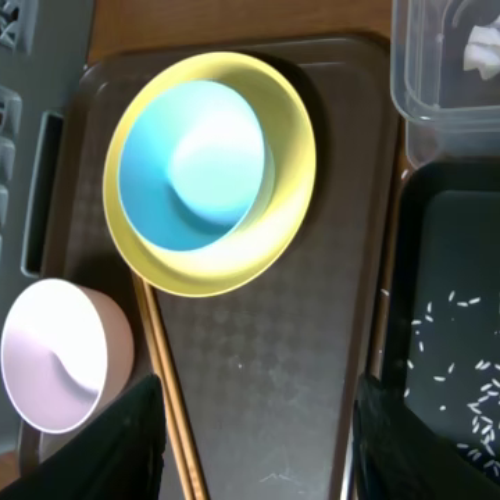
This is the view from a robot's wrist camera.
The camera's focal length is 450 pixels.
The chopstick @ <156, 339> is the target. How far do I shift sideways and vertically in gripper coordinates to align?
left by 3.1 inches, down by 5.8 inches
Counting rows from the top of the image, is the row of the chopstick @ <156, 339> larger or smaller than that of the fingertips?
smaller
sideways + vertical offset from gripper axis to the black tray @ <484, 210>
right by 5.5 inches, down by 0.8 inches
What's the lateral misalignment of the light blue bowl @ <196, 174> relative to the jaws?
left by 1.8 inches
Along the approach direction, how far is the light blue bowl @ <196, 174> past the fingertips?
10.8 inches
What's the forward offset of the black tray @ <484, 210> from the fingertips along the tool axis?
7.3 inches
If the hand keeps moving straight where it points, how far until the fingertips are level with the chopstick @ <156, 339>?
9.0 inches
